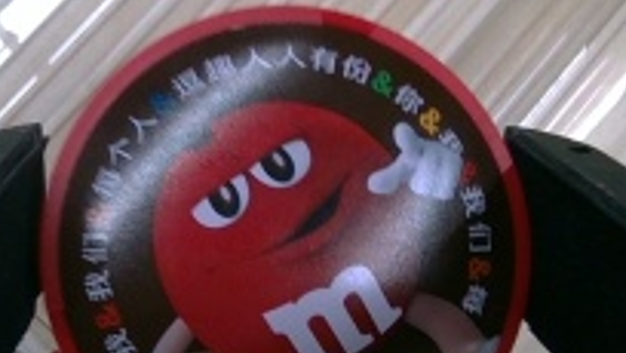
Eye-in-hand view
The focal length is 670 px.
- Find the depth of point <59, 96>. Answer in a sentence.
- Point <59, 96> has a depth from the camera of 15.9 cm.
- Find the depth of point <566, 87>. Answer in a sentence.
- Point <566, 87> has a depth from the camera of 18.4 cm.
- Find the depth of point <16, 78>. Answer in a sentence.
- Point <16, 78> has a depth from the camera of 15.8 cm.
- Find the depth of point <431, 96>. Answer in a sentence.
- Point <431, 96> has a depth from the camera of 7.8 cm.
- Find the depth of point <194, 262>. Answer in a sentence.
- Point <194, 262> has a depth from the camera of 7.2 cm.
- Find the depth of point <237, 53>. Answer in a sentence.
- Point <237, 53> has a depth from the camera of 7.5 cm.
